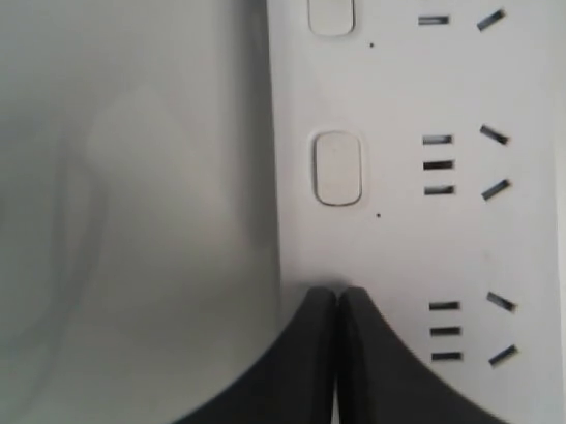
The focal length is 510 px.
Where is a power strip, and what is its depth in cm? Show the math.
Position in the image: (412, 101)
Endpoints: (279, 218), (554, 208)
Apparent span = sqrt((554 - 279)^2 + (218 - 208)^2) = 275 px
Actual span: about 7.0 cm
Distance = focal length * actual span / apparent span = 510 * 7.0 / 275 = 13.0 cm
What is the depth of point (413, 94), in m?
0.13
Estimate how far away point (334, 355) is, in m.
0.10
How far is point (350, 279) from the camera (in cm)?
12.7
